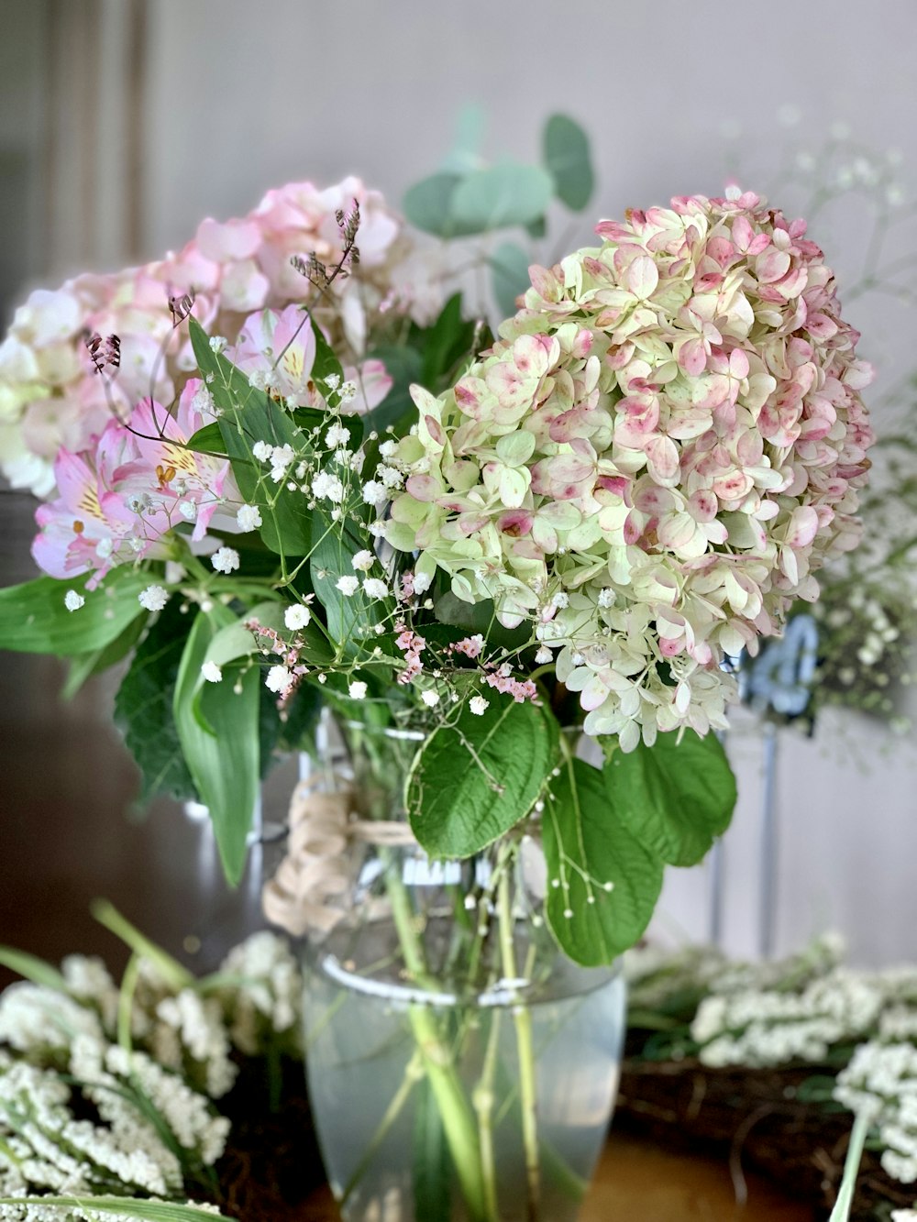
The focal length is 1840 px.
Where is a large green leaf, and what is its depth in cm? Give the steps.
Location: (219, 738)
Edges: (202, 611), (237, 883)
Size in the image = √((237 - 202)² + (883 - 611)²) = 274 px
Real size ≈ 8.7 cm
Distance = focal length · real size / size in the image = 1840 · 8.7 / 274 = 58.4 cm
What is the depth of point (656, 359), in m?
0.494
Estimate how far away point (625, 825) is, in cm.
57.7
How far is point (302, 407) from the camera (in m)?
0.523
